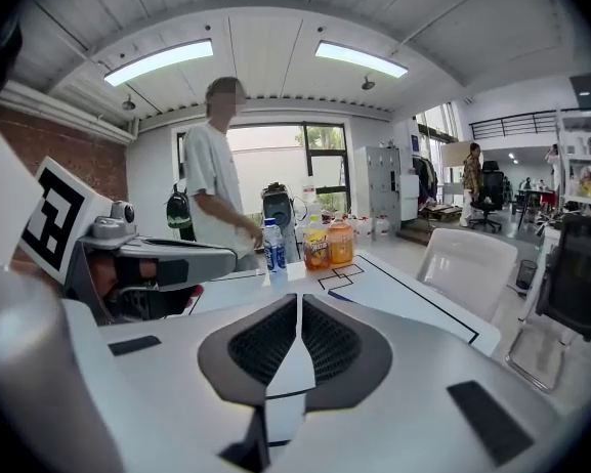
**What distance is point column 201, row 92 from the camera at? I need it in feet. A rough figure will do.**
Somewhere near 5 feet.

**Which is at a greater distance from the camera, point column 338, row 120 or point column 291, row 87?**
point column 338, row 120

**Given 17 feet, is point column 385, row 161 nearer the camera than that? Reply YES or NO.**
YES.

**Estimate how far from the lens point column 424, row 316 is. I need it in feet. A rough figure will do.**
It's about 1 foot away.

**Check if point column 340, row 276 is closer to camera than point column 214, row 123. Reply YES or NO.**
YES.

